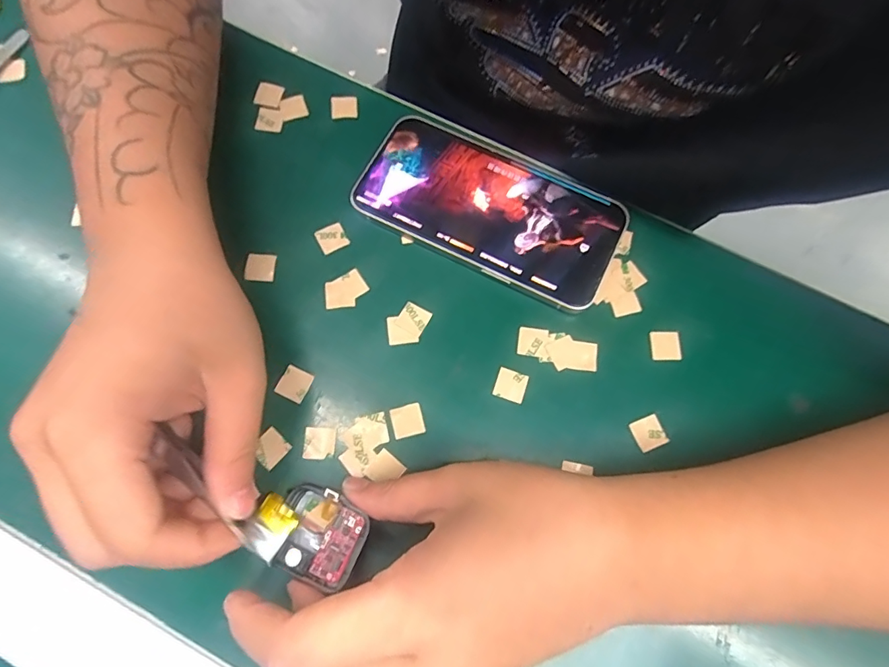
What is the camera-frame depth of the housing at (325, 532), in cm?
21.5
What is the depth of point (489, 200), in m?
0.266
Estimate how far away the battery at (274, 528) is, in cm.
21.0
